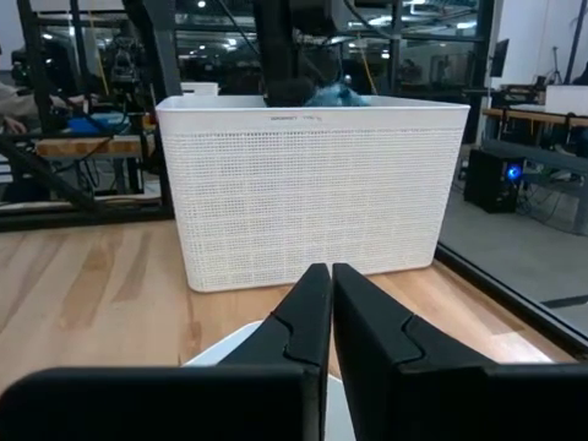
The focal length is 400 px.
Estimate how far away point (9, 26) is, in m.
3.02
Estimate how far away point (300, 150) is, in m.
0.44
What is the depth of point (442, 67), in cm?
475.9
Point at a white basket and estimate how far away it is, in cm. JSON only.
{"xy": [311, 184], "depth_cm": 45.6}
